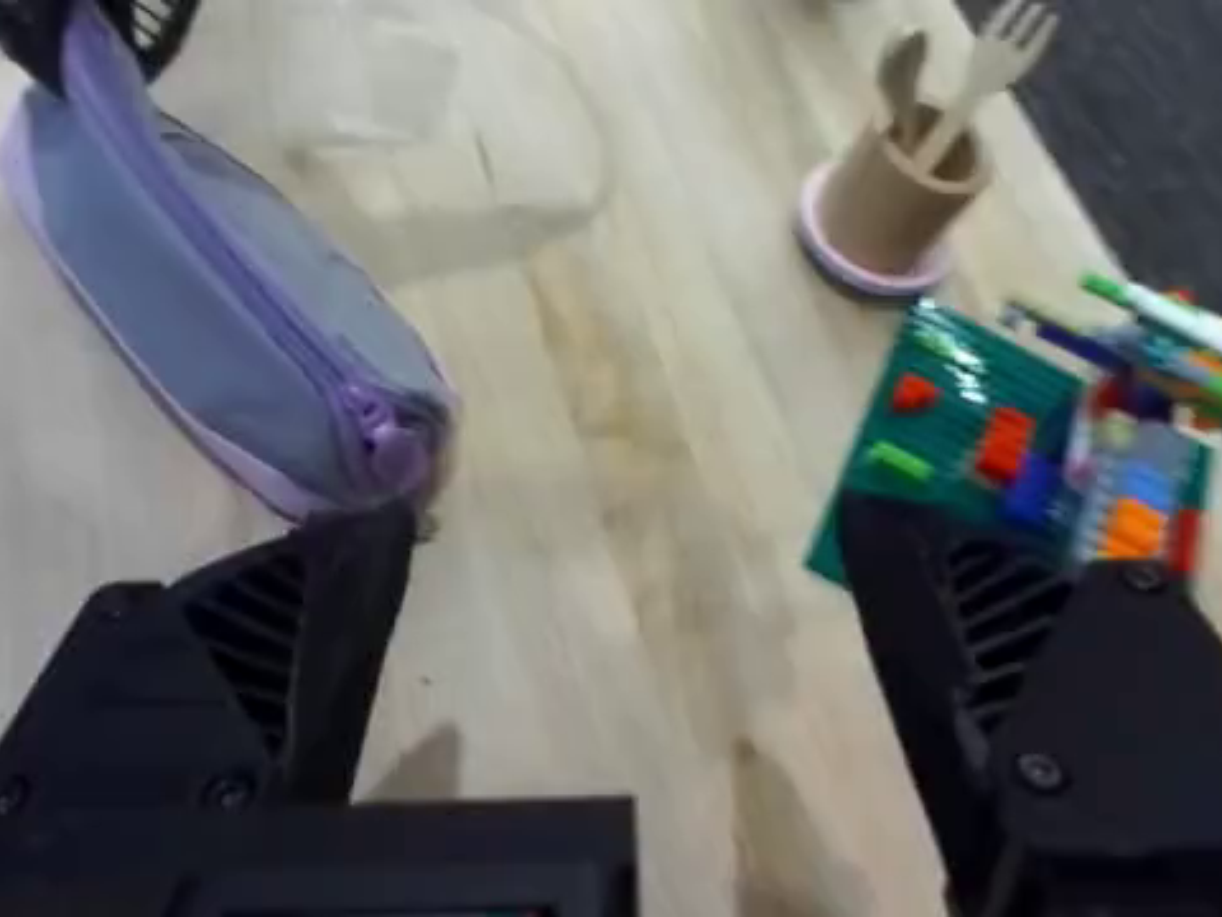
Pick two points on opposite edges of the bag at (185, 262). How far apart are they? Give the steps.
Actual size: about 8.5 cm
Opposite edges: (95, 323), (284, 197)
Apparent size = sqrt((284 - 95)^2 + (323 - 197)^2) = 227 px
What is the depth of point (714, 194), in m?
0.459
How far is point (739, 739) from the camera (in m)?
0.341
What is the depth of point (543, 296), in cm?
41.3
